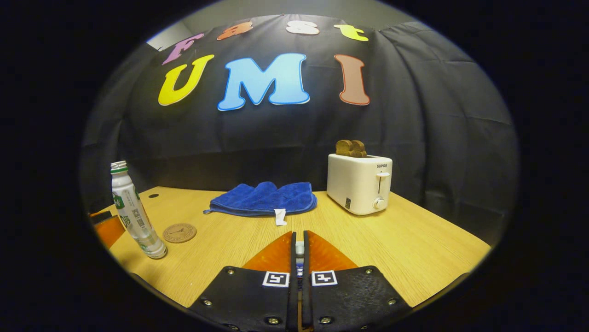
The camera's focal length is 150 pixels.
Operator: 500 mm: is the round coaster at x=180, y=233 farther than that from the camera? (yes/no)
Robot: No
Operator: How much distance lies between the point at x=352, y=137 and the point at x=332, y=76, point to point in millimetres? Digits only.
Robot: 342
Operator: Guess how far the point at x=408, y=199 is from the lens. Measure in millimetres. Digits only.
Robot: 505
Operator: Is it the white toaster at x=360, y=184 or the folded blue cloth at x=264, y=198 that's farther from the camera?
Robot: folded blue cloth
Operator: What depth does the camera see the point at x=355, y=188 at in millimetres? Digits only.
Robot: 354
